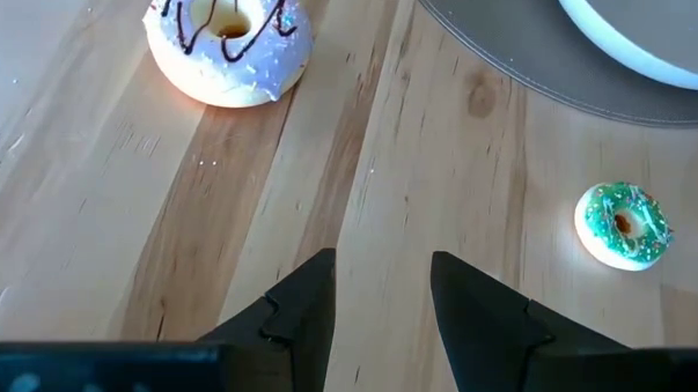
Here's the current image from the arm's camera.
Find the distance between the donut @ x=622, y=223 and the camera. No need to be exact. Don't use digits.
twenty-one centimetres
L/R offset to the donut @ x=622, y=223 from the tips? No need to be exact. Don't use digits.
fourteen centimetres to the right
